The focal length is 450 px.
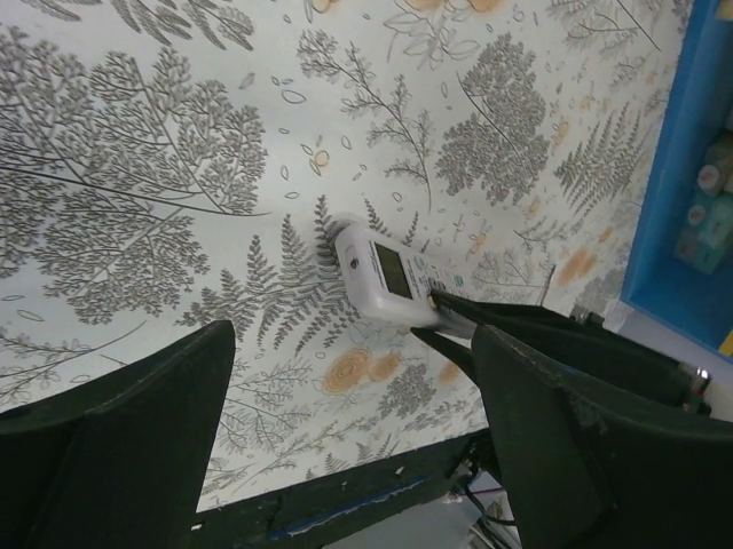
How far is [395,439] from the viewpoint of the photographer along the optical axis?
16.75 inches

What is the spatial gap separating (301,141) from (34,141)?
95mm

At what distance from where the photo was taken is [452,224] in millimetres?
294

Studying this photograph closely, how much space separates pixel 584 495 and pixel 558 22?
263 millimetres

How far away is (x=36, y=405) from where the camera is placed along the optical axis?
0.080 m

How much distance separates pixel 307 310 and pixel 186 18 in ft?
0.497

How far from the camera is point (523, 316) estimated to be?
263 mm

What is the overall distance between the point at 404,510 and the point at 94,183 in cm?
54.7

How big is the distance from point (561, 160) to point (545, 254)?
10.1 cm

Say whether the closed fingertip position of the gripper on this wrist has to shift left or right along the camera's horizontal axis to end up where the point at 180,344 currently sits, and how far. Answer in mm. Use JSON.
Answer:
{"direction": "left", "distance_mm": 46}

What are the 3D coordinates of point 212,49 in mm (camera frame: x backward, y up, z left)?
(-152, 78, 50)

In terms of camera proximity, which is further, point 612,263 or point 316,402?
point 612,263

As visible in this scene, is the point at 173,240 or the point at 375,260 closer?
the point at 173,240

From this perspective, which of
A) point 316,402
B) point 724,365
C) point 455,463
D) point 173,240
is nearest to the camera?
point 173,240

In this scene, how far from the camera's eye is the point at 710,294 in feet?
1.964

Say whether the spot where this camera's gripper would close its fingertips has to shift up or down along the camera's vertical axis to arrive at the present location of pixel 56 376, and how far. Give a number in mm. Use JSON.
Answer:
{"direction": "down", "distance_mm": 22}

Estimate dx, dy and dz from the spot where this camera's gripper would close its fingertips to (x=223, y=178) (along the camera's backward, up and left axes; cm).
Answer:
(-3.0, 5.8, 5.2)

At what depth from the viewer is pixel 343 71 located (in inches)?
7.34

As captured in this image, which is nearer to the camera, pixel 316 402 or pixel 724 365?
pixel 316 402

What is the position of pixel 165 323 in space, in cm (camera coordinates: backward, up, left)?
(-19.9, -2.0, 8.5)

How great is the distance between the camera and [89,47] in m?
0.132

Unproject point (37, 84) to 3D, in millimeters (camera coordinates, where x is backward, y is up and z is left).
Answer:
(-129, 56, 93)

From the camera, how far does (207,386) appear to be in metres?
0.125

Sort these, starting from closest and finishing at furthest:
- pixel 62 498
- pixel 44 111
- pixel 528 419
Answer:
1. pixel 62 498
2. pixel 528 419
3. pixel 44 111

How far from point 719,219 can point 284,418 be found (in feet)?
1.822

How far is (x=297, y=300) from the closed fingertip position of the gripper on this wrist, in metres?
0.098

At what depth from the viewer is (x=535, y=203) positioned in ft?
1.131
